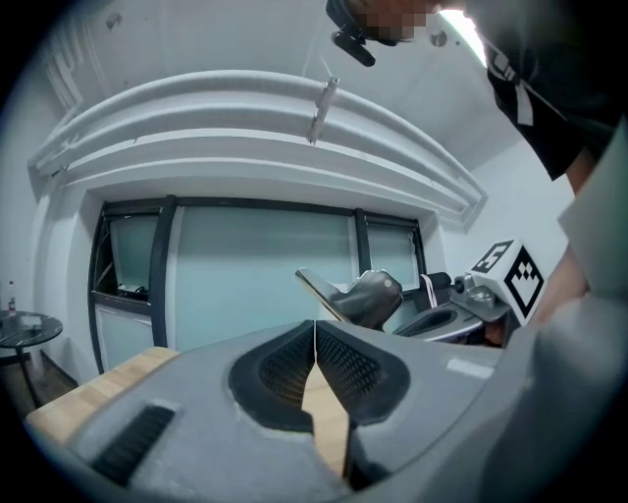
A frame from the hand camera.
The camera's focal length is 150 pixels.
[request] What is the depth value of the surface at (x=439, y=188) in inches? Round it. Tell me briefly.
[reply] 52 in or so.
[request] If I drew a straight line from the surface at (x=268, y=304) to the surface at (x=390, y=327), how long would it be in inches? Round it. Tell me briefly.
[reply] Approximately 48 in.
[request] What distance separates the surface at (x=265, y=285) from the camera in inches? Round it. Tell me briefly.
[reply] Roughly 42 in.
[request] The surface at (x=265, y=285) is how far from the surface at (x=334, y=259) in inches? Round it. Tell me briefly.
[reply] Straight line: 24 in.
